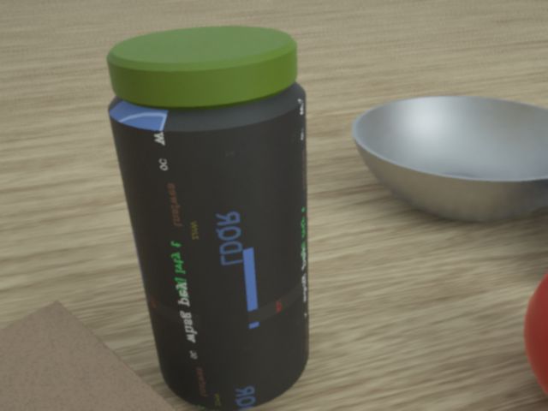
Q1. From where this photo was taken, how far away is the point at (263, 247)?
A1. 18.8 cm from the camera.

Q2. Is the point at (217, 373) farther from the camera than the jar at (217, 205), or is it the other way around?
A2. The point at (217, 373), it's more distant.

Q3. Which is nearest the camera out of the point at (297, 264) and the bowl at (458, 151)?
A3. The point at (297, 264) is nearer the lens.

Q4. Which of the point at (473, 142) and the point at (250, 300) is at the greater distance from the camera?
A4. I think the point at (473, 142).

